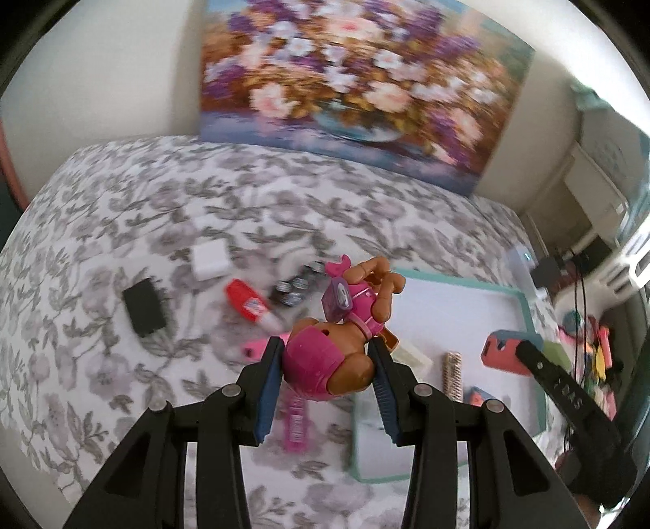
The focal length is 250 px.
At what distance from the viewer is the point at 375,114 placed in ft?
1.212

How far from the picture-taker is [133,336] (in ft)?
0.715

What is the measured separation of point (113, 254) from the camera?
252 millimetres

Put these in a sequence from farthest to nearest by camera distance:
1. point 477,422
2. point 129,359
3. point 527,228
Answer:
point 527,228, point 129,359, point 477,422

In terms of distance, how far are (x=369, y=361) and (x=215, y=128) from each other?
19.99 inches

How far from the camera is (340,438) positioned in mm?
210

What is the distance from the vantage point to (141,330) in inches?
8.08

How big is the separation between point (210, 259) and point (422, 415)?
0.256m

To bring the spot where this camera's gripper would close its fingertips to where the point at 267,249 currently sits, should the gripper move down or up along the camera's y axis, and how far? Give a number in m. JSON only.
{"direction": "up", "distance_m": 0.072}

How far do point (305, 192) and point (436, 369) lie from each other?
312 mm

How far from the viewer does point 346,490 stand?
0.180m

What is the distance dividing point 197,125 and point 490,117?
63.0 cm

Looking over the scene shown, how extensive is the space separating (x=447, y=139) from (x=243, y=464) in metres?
0.577

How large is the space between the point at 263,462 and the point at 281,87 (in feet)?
1.757

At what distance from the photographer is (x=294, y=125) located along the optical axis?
39.8cm

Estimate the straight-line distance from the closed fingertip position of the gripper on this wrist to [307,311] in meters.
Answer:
0.145

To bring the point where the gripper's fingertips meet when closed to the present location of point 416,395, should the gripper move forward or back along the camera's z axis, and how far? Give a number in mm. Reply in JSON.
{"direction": "back", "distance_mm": 57}

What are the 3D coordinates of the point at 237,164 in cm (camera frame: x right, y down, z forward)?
(-15.3, -20.4, 39.0)

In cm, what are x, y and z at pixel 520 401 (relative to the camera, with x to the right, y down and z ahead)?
(28.6, 17.8, 24.5)

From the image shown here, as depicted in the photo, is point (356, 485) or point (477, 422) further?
point (356, 485)

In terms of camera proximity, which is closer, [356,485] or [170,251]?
[356,485]

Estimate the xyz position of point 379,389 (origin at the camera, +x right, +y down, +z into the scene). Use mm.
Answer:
(23, 46, 95)

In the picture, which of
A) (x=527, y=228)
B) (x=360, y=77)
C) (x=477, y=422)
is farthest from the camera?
(x=527, y=228)

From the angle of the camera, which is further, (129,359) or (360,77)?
(360,77)

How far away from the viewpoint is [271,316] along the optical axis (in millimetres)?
248

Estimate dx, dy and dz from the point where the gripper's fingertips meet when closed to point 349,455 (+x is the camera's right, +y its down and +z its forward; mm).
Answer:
(26, 139, 71)

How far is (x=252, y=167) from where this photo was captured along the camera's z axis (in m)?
0.389
